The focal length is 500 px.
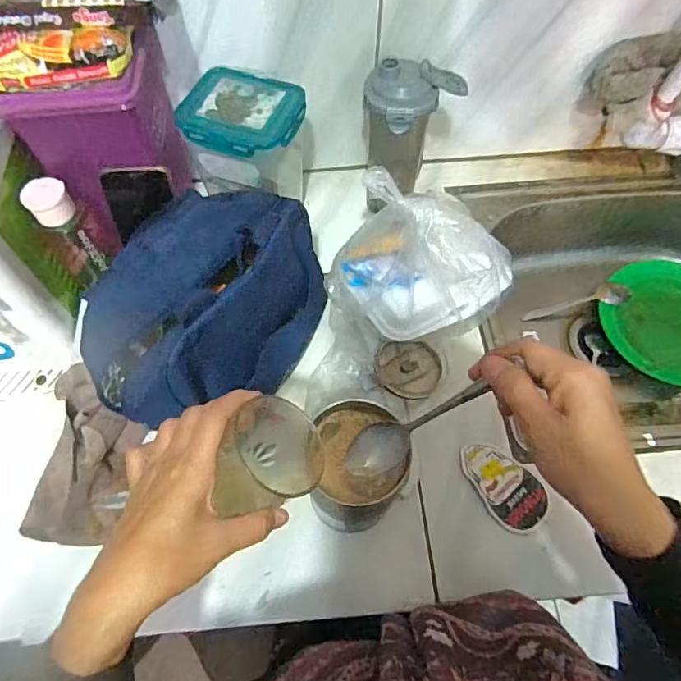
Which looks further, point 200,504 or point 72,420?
point 72,420

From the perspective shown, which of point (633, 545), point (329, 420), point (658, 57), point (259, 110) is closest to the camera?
point (633, 545)

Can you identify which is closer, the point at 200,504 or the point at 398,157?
the point at 200,504

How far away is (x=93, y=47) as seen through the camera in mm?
447

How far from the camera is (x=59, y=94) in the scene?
1.631 ft

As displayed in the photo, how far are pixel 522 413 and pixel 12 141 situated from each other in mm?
555

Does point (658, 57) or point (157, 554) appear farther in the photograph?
point (658, 57)

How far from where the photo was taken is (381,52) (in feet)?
1.955

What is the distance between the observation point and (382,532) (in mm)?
525

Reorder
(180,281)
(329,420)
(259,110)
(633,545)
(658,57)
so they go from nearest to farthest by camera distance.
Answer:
(633,545) → (329,420) → (180,281) → (259,110) → (658,57)

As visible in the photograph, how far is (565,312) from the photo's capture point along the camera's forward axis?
805 millimetres

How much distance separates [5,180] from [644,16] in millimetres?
732

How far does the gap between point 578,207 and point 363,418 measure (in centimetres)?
55.8

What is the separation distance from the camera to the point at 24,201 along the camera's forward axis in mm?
518

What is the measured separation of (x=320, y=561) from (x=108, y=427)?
0.265m

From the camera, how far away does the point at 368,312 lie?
0.580 m

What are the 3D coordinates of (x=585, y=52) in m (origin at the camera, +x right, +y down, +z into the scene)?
(0.299, -0.352, 0.623)

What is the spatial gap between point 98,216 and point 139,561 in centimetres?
44.2

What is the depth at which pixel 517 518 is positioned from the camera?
52.3 centimetres

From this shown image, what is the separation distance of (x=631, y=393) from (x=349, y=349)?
446mm

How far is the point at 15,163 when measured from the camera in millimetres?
514

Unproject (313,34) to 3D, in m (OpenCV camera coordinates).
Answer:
(-0.031, -0.351, 0.574)

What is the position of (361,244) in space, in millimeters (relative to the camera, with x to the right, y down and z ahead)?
(23, -105, 554)
